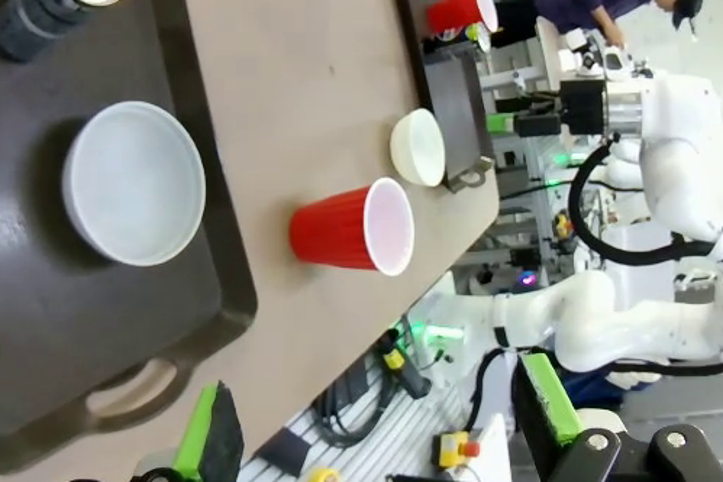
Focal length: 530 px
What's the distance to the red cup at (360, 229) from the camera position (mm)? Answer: The image puts the red cup at (360, 229) at a depth of 488 mm.
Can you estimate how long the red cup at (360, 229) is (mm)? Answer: From one end to the other, the red cup at (360, 229) is roughly 131 mm.
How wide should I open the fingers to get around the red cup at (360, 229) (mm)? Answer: To fit around the red cup at (360, 229), the fingers should spread 76 mm.
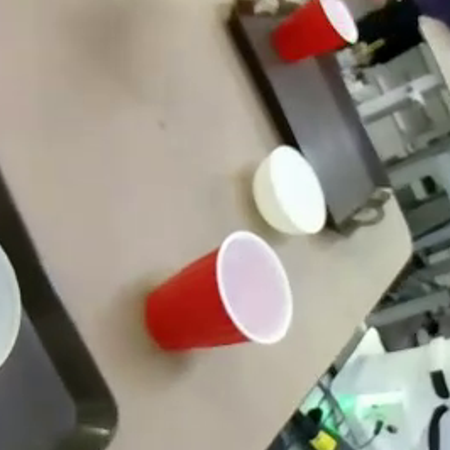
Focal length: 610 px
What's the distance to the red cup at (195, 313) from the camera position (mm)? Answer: The image puts the red cup at (195, 313) at a depth of 503 mm.
